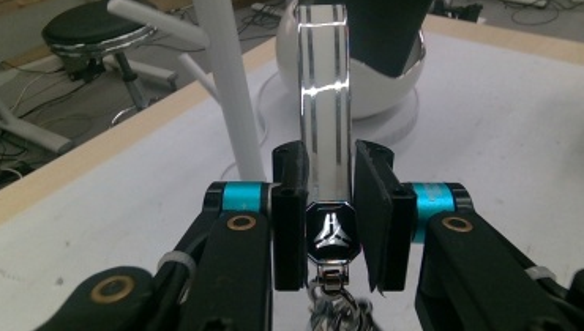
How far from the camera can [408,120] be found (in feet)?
1.051

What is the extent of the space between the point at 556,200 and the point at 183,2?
2.641m

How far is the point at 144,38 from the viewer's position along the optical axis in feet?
3.145

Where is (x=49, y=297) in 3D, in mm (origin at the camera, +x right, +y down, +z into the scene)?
(-162, 88, 230)

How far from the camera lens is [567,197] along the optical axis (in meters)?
0.257

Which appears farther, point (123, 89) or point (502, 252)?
point (123, 89)

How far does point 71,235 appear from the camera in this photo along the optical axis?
267 millimetres

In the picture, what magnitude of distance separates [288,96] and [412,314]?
25.3 centimetres

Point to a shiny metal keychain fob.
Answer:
(322, 96)

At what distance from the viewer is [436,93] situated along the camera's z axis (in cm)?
37.4

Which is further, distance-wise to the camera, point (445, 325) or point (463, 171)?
point (463, 171)

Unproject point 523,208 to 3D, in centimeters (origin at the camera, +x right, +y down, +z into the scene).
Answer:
(17.5, 3.3, 25.3)

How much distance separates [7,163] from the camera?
133.6 centimetres

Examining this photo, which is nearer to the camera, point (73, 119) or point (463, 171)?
point (463, 171)

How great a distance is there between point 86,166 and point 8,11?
146.6cm

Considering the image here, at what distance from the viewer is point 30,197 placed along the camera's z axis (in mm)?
322

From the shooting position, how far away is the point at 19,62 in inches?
75.46

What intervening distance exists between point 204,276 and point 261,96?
0.342m
